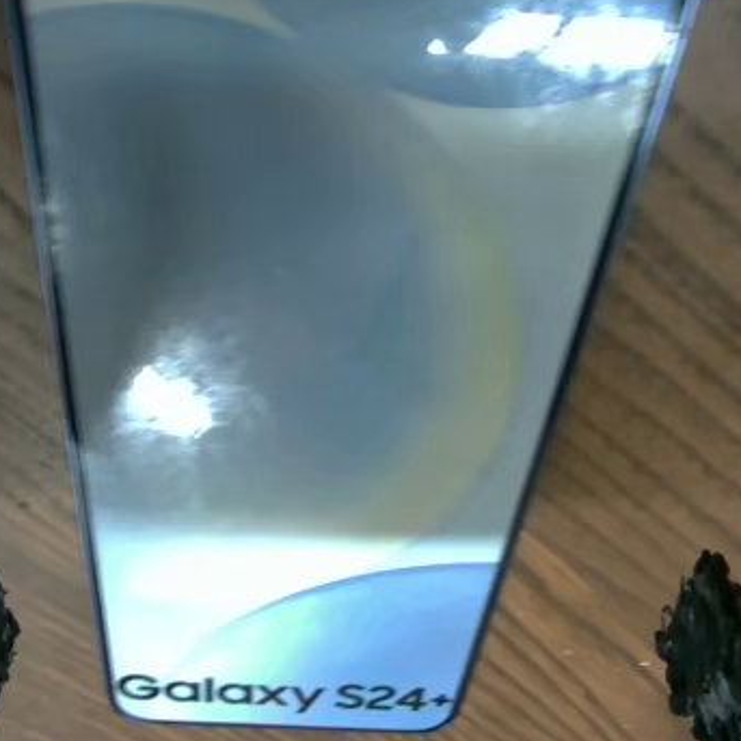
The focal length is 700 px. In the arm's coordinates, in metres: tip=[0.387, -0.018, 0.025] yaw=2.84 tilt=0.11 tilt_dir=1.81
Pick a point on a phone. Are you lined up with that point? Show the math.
Phone: at (338, 143)
Spot straight below the gripper: (338, 490)
Gap right in the picture ~ 0.000 m
Gap up in the picture ~ 0.057 m
Picture right, in the arm's axes = (cos(yaw), sin(yaw)) = (cos(2.84), sin(2.84)) = (-0.955, 0.297)
Picture up, in the arm's axes = (-sin(yaw), cos(yaw)) = (-0.297, -0.955)
Move = gap right * picture right + gap up * picture up = 0.000 * (-0.955, 0.297) + 0.057 * (-0.297, -0.955) = (-0.017, -0.054) m
Target = tip + move = (0.387, -0.018) + (-0.017, -0.054) = (0.370, -0.072) m
Distance to move = sqrt((-0.017)**2 + (-0.054)**2) = 0.057 m
Lined up (within 0.02 m)? 0.057 >= 0.02, so no
